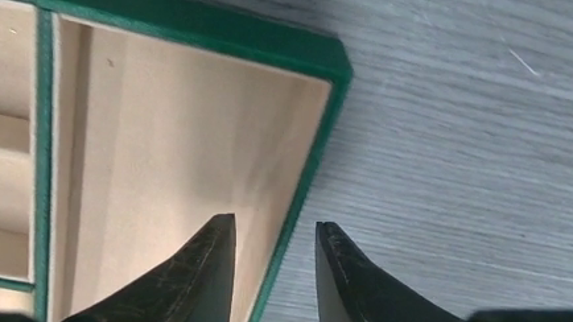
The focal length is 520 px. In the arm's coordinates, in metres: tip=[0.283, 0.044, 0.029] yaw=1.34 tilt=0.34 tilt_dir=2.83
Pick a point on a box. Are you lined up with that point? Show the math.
Box: pixel (58, 119)
Spot straight below the gripper: (272, 230)
Gap right in the picture ≈ -0.052 m
Gap up in the picture ≈ 0.037 m
Picture right, in the arm's axes = (cos(yaw), sin(yaw)) = (cos(1.34), sin(1.34)) = (0.229, 0.973)
Picture up, in the arm's axes = (-sin(yaw), cos(yaw)) = (-0.973, 0.229)
Move = gap right × picture right + gap up × picture up = -0.052 × (0.229, 0.973) + 0.037 × (-0.973, 0.229) = (-0.048, -0.042) m
Goal = tip + move = (0.283, 0.044) + (-0.048, -0.042) = (0.235, 0.002) m
Length of the move = √((-0.048)² + (-0.042)²) = 0.064 m
Lined up (within 0.02 m)? 0.064 ≥ 0.02, so no
